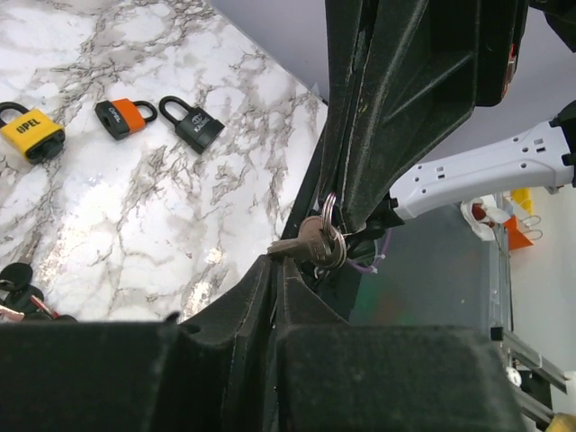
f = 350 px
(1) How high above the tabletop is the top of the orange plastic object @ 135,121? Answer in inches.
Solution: 0.9
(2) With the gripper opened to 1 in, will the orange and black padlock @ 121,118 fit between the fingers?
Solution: no
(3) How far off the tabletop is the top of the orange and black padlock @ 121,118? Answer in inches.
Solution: 1.0
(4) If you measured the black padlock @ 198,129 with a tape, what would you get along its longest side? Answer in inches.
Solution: 3.6
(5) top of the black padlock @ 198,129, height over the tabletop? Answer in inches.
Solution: 1.1
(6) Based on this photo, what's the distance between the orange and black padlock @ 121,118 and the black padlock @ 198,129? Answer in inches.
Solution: 3.8
